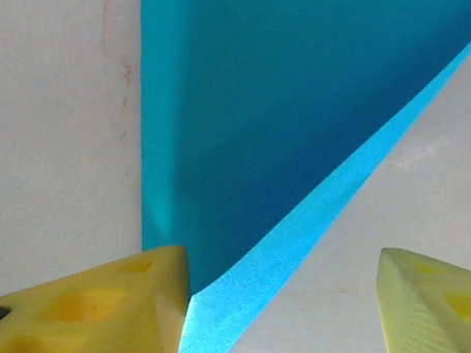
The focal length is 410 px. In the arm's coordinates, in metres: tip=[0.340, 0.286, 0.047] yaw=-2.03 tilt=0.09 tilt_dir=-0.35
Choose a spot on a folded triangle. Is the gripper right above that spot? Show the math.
Folded triangle: pixel (282, 81)
Where the gripper would land: (286, 209)
Gap right in the image ≈ -0.002 m
Gap up in the image ≈ 0.038 m
Image right, in the arm's axes = (cos(yaw), sin(yaw)) = (cos(-2.03), sin(-2.03)) = (-0.443, -0.896)
Image up, in the arm's axes = (-sin(yaw), cos(yaw)) = (0.896, -0.443)
Move = gap right · image right + gap up · image up = -0.002 · (-0.443, -0.896) + 0.038 · (0.896, -0.443) = (0.035, -0.015) m
Target = tip + move = (0.340, 0.286) + (0.035, -0.015) = (0.375, 0.271) m
Distance to move = √(0.035² + (-0.015)²) = 0.038 m
Lined up (within 0.02 m)? 0.038 ≥ 0.02, so no
